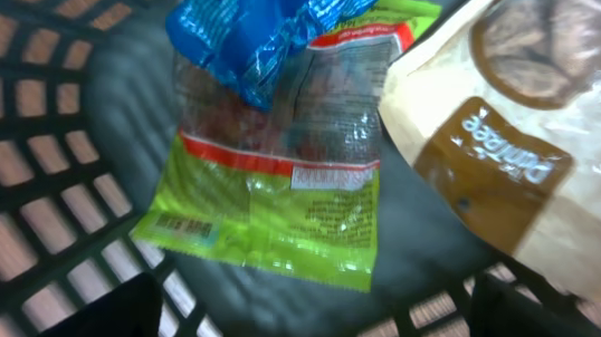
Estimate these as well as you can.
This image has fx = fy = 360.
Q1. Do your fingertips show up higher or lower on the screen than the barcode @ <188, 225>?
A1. lower

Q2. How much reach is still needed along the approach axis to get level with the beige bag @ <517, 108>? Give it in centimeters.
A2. 10.6 centimeters

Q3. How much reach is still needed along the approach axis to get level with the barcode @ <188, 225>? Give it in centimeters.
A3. 10.8 centimeters

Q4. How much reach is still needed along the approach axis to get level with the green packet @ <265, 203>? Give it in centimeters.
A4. 9.3 centimeters

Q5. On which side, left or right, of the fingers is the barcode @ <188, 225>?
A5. left

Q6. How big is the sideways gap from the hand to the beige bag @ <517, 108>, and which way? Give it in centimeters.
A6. right by 10.6 centimeters

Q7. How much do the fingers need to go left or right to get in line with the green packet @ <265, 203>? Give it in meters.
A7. left by 0.023 meters

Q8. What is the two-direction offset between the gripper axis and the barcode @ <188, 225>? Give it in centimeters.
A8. left by 7.2 centimeters / down by 5.6 centimeters

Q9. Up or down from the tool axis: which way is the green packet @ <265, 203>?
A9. down

